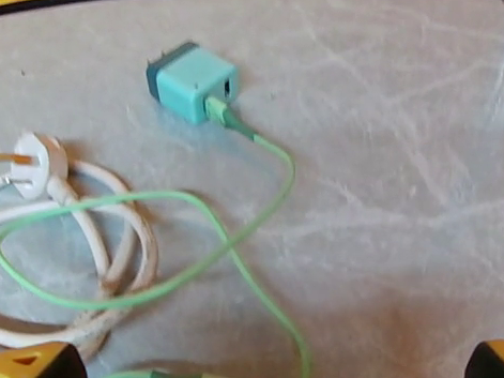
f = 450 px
Operator: Side of the plug seen at (187, 75) with respect to the end effector: left or right?
[A] right [B] left
Robot: B
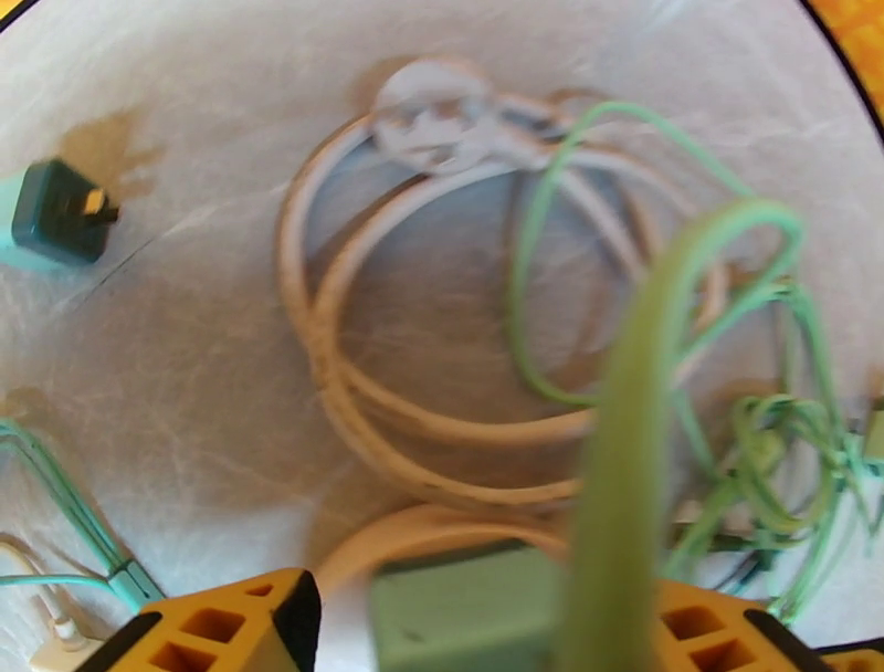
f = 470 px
Operator: Side of the teal adapter seen at (65, 222) with respect to the end effector: left or right?
[A] right [B] left
Robot: B
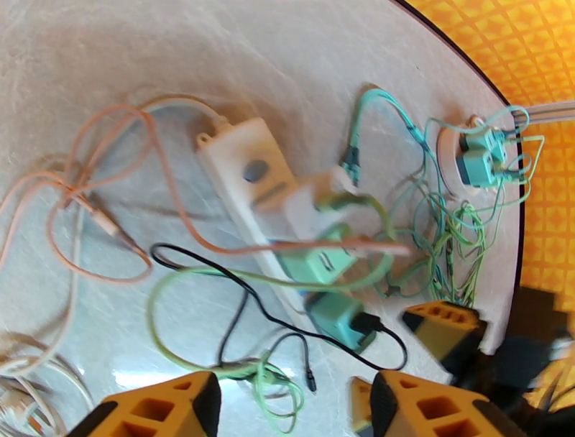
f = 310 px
Operator: Side of the white power strip seen at (242, 159) with respect to the end effector: left or right?
[A] left [B] right
Robot: A
